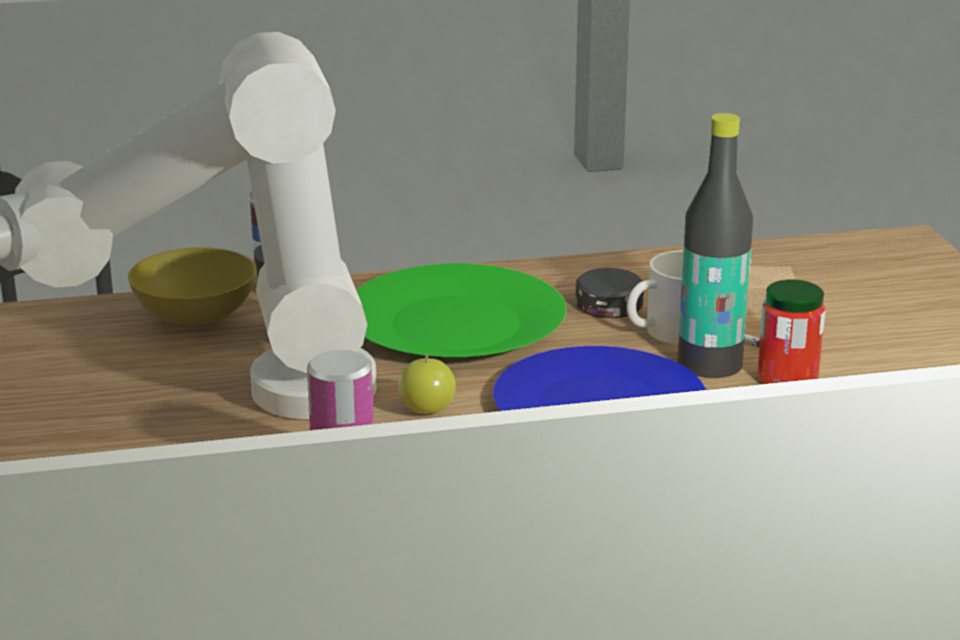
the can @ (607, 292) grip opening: 0.07 m
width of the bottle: 0.07 m
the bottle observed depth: 1.91 m
